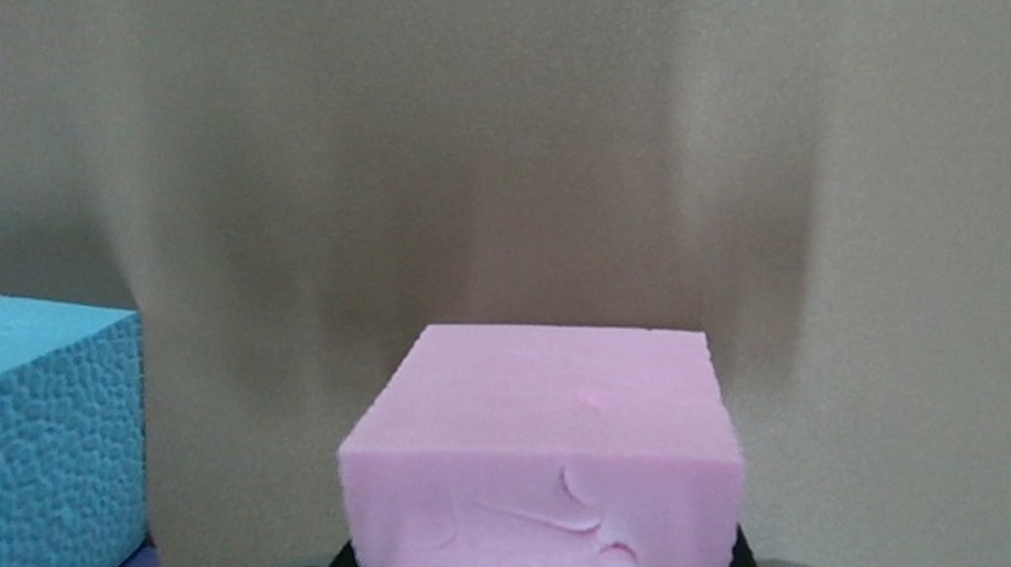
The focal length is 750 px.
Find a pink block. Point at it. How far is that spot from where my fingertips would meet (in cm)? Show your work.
Where the fingertips would meet: pixel (557, 545), depth ≈ 16.4 cm
Pink block: pixel (544, 475), depth ≈ 11.0 cm
Ahead = object depth - fingertip depth = 11.0 - 16.4 = -5.4 cm
Right of the fingertips ≈ 0.2 cm
Down from the fingertips ≈ -3.1 cm
Total distance = sqrt(ahead^2 + right^2 + down^2) = sqrt((-5.4)^2 + 0.2^2 + (-3.1)^2) = 6.2 cm
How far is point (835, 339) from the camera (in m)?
0.17
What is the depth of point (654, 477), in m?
0.11
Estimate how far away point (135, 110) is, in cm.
15.7
